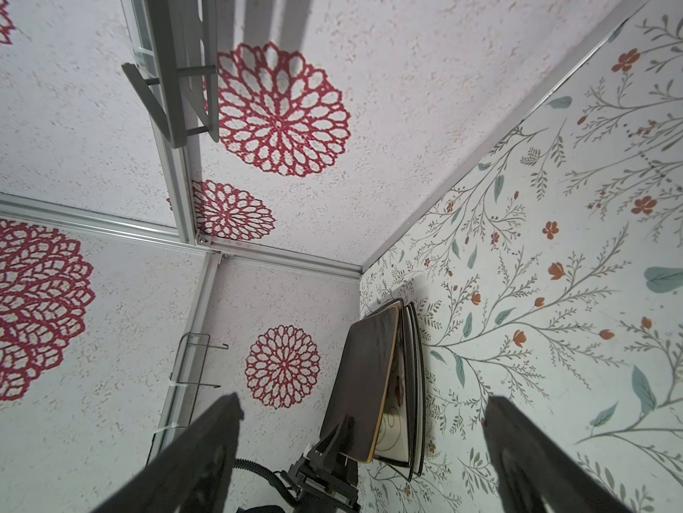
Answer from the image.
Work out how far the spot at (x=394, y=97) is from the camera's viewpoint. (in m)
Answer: The spot at (x=394, y=97) sits 0.376m from the camera.
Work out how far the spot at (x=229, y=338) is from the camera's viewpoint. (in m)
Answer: The spot at (x=229, y=338) sits 0.670m from the camera.
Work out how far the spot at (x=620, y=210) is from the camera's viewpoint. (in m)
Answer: The spot at (x=620, y=210) sits 0.217m from the camera.
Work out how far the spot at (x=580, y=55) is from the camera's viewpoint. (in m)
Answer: The spot at (x=580, y=55) sits 0.274m from the camera.
